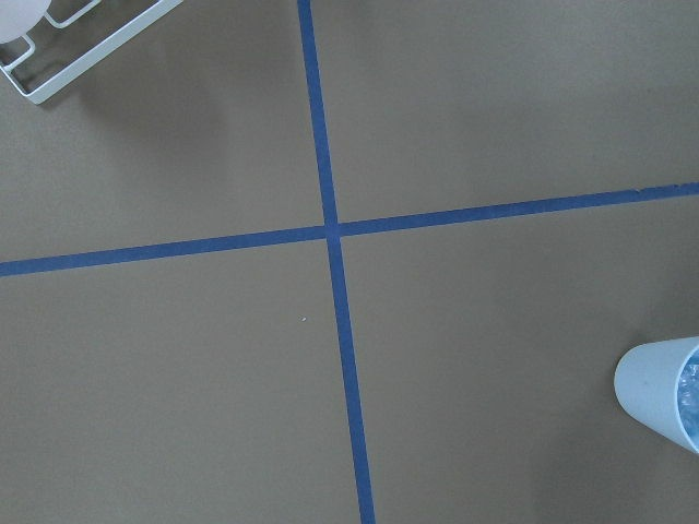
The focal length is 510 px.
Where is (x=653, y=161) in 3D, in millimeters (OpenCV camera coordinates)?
(233, -80, 389)

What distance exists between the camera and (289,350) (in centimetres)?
36.7

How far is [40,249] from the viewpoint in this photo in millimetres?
367

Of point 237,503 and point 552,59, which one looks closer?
point 237,503

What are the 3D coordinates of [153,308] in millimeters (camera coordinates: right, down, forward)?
(-141, 31, 366)

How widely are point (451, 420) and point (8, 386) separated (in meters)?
0.32

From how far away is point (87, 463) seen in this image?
355 mm

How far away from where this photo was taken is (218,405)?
362 millimetres

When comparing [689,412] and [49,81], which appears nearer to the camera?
[689,412]

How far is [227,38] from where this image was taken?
0.39 m

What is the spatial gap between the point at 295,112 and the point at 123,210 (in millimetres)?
145

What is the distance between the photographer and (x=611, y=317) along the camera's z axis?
14.83 inches

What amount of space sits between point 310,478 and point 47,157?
0.30 metres

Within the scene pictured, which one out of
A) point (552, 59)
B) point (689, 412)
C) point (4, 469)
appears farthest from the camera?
point (552, 59)

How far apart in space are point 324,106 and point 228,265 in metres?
0.14

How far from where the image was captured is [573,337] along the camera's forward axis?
374 mm

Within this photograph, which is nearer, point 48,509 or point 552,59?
point 48,509

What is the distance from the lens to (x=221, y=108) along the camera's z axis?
38.0 centimetres

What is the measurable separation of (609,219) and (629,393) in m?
0.13

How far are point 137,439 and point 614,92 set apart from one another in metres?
0.44

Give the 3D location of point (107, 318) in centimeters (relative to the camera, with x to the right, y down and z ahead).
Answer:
(-17.4, 3.8, 36.4)

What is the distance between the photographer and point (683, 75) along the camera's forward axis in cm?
39.6

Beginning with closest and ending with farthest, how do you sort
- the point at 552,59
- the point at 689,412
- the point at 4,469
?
the point at 689,412, the point at 4,469, the point at 552,59
